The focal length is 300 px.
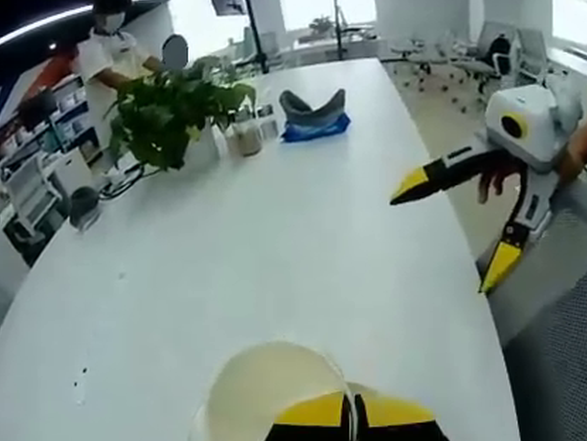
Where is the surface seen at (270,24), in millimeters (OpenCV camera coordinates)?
(-530, -3264, 4247)

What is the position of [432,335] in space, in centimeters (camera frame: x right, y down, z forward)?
(15.3, 12.9, 29.2)

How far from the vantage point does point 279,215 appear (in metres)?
0.54

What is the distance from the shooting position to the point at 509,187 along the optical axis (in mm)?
1663

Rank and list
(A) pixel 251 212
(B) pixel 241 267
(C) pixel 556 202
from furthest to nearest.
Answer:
(A) pixel 251 212 > (B) pixel 241 267 > (C) pixel 556 202

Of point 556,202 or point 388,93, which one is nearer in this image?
point 556,202

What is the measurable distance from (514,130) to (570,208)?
12.2 centimetres

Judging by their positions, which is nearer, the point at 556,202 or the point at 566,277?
the point at 566,277

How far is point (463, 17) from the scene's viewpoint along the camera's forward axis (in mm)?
3417

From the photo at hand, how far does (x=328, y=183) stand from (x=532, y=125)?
0.42 meters

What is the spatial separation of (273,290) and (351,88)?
979mm

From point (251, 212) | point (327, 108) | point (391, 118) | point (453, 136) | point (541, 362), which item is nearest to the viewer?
point (541, 362)

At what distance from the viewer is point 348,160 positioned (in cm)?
63.5

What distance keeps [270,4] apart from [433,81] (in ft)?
9.57

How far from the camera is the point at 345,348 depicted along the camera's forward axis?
312 mm

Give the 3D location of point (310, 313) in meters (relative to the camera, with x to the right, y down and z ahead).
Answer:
(0.019, 0.115, 0.364)

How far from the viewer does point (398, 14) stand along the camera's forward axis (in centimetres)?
372.9

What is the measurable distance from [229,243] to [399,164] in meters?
0.36

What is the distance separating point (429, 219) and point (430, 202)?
0.04m

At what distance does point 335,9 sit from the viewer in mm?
2453

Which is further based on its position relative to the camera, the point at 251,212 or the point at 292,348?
the point at 251,212

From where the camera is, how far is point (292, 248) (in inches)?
18.33

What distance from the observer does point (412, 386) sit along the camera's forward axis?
0.26m
